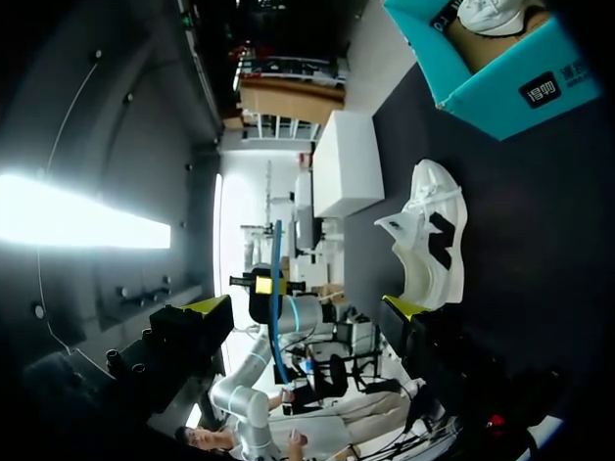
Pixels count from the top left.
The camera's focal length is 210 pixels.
more remote of the spot at <314, 400> and the shoe at <429, 241>	the spot at <314, 400>
nearest pick (the spot at <261, 179>, the spot at <332, 143>)	the spot at <332, 143>
the spot at <146, 265> z-depth	2.72 meters
Euclidean the shoe at <429, 241>–the spot at <261, 179>	4.81 meters
real distance the spot at <236, 268> to the spot at <146, 265>	2.15 meters
the spot at <246, 172> distance from viewpoint	4.74 meters
